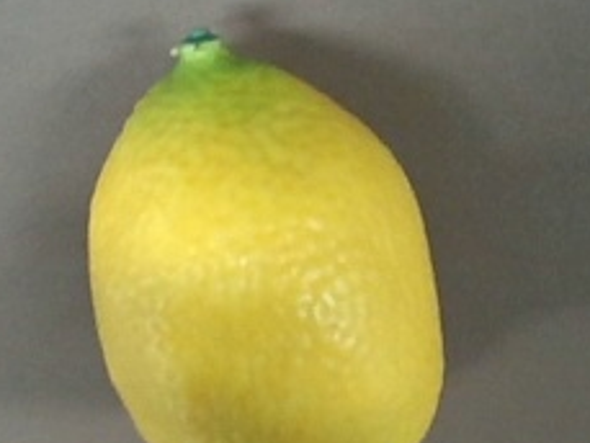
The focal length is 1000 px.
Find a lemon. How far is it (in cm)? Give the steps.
Position in the image: (261, 284)
Edge pixels: (94, 292), (426, 245)
Apparent size = sqrt((426 - 94)^2 + (292 - 245)^2) = 335 px
True size: about 5.8 cm
Distance from the camera = focal length * true size / apparent size = 1000 * 5.8 / 335 = 17.3 cm
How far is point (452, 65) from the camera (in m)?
0.197
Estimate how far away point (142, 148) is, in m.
0.171
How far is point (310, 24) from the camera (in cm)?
19.6
